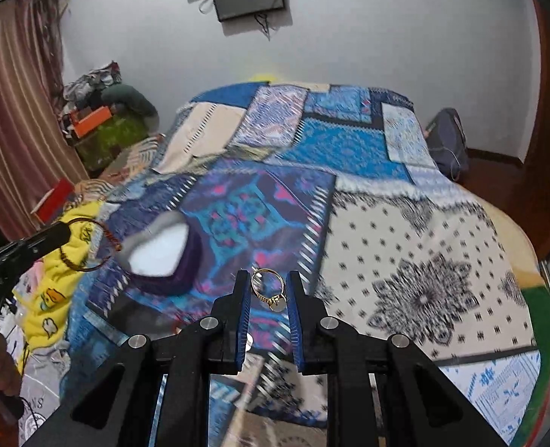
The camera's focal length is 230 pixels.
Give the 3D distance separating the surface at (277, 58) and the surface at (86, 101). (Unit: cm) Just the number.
131.1

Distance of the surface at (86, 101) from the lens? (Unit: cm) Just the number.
102.7

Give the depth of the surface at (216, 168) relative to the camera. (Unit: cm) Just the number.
36.5

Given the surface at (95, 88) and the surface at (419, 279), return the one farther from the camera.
surface at (95, 88)

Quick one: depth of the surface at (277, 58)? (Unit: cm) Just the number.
114.2

